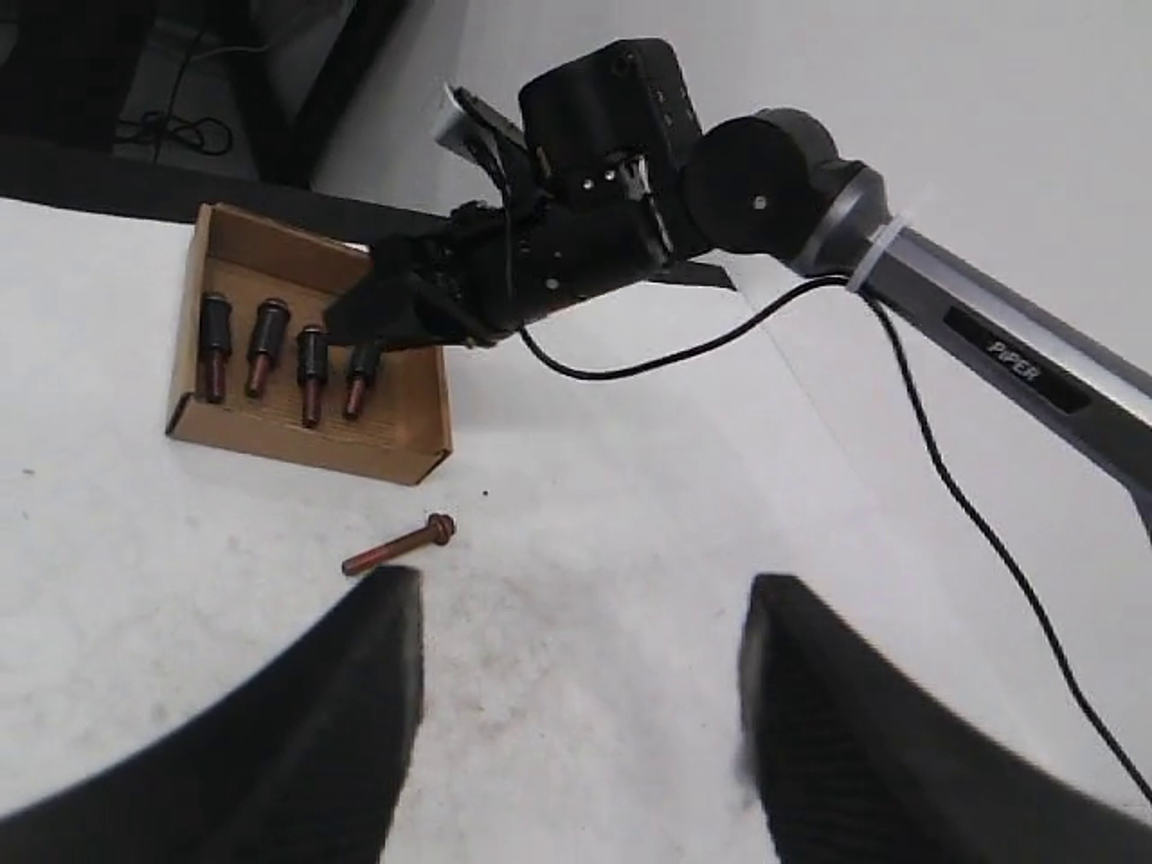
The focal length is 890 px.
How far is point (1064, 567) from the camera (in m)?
0.75
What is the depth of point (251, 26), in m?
1.89
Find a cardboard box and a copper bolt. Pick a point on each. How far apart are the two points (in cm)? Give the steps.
Cardboard box: pixel (254, 260), depth ≈ 58.2 cm
Copper bolt: pixel (438, 531), depth ≈ 53.0 cm
Offset in the image plane ≈ 21.2 cm
Depth offset = 58.2 − 53.0 = 5.2 cm
Distance = √(offset in the image plane² + depth offset²) = √(21.2² + 5.2²) = 21.8 cm
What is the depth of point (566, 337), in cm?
75.2
